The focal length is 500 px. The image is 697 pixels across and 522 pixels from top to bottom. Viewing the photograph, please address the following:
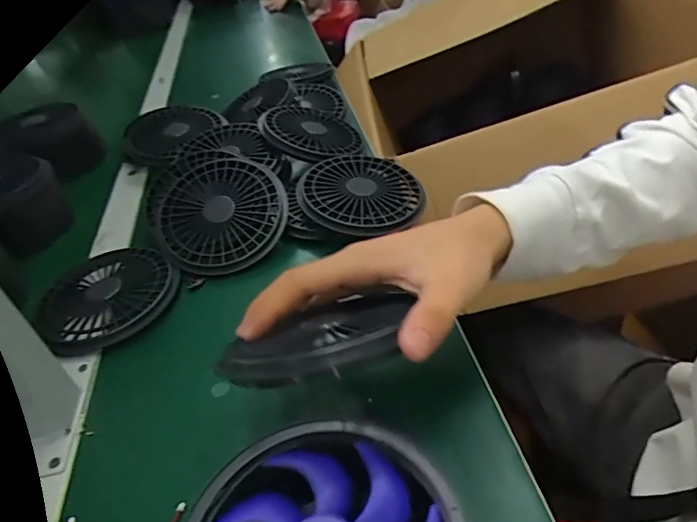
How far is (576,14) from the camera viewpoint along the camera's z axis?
1.023 m

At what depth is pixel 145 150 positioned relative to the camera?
0.634 metres

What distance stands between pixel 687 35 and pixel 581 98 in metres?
0.732

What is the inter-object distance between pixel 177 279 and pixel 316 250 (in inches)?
5.43

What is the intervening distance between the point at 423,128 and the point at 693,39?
63.6 cm

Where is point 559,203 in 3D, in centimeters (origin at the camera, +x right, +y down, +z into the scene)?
(13.9, -3.8, 32.8)

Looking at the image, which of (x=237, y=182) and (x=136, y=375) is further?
(x=237, y=182)

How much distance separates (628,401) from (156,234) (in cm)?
52.6

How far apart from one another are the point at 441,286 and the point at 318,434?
0.107 m

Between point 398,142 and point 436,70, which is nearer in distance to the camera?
point 436,70

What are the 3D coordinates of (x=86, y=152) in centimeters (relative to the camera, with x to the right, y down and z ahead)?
(-38.0, -15.8, 72.4)

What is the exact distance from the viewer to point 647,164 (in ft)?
1.146

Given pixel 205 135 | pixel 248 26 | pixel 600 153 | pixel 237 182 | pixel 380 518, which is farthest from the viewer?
pixel 248 26

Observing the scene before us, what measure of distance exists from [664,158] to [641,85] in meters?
0.320

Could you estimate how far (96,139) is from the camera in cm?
70.6

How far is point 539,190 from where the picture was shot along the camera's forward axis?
1.113 feet

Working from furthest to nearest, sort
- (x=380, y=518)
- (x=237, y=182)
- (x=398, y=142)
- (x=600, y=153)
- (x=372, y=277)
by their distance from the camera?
(x=398, y=142), (x=237, y=182), (x=600, y=153), (x=372, y=277), (x=380, y=518)

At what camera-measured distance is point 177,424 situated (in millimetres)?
460

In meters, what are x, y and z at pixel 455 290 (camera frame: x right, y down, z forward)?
(0.057, 0.016, 0.266)

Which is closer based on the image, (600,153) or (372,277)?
(372,277)

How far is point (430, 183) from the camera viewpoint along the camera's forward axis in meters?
0.659

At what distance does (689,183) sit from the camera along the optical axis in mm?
353

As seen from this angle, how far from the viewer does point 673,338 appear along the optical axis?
2.836 ft
